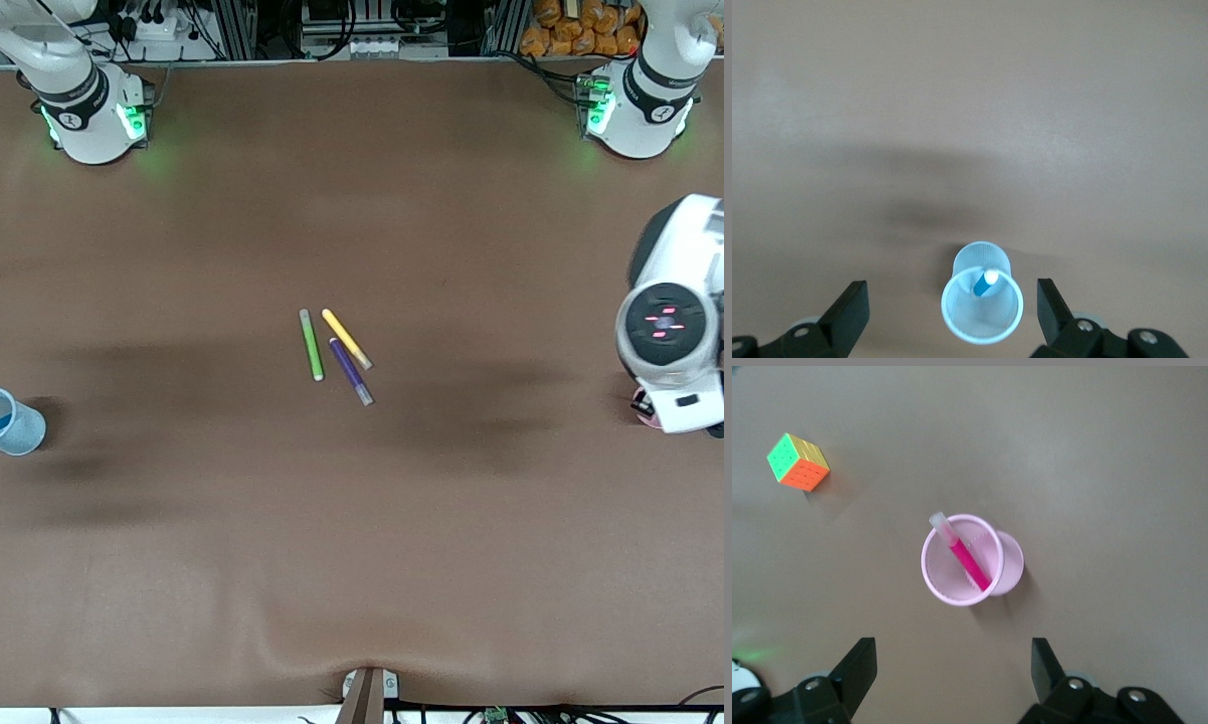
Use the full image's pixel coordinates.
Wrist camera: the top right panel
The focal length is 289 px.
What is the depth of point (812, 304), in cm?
43.1
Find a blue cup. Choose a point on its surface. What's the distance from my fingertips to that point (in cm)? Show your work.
Where the fingertips would meet: pixel (952, 285), depth ≈ 16.4 cm
Blue cup: pixel (981, 302), depth ≈ 38.7 cm
Ahead = object depth - fingertip depth = 38.7 - 16.4 = 22.3 cm
Right of the fingertips ≈ 2.4 cm
Down from the fingertips ≈ 10.5 cm
Total distance = √(ahead² + right² + down²) = √(22.3² + 2.4² + 10.5²) = 24.8 cm
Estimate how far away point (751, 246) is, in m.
0.429
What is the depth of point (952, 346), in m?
0.424
